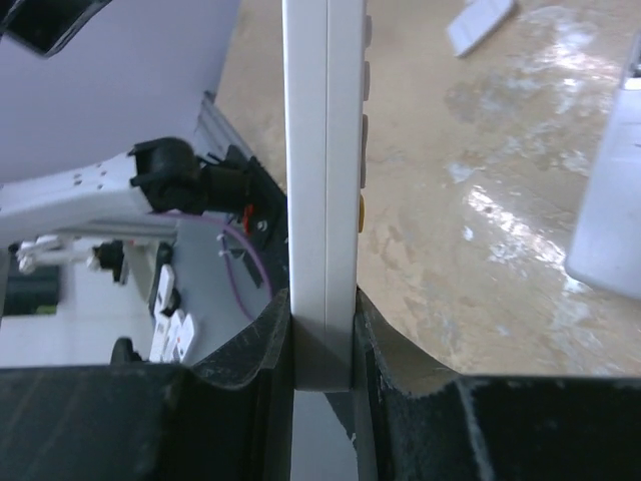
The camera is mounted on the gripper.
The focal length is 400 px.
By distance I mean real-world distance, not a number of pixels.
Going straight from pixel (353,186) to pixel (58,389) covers 8 cm.
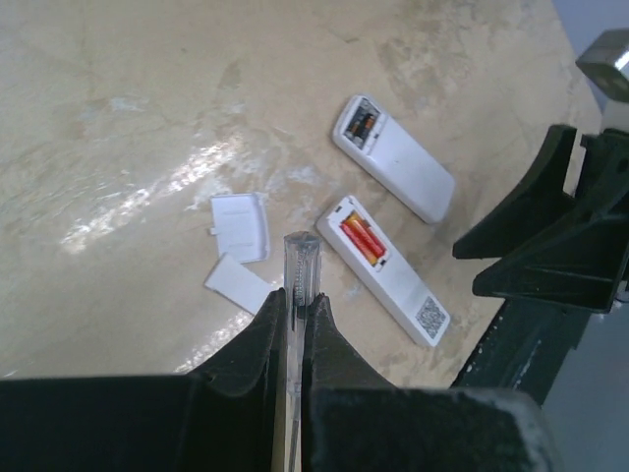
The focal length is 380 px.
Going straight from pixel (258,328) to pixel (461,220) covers 34 cm.
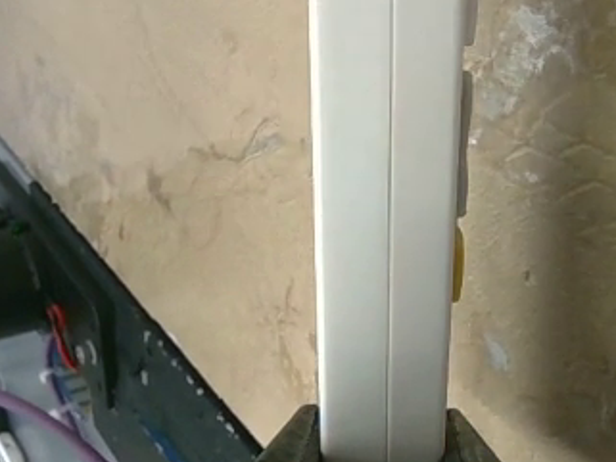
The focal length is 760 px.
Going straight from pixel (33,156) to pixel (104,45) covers 17 cm.
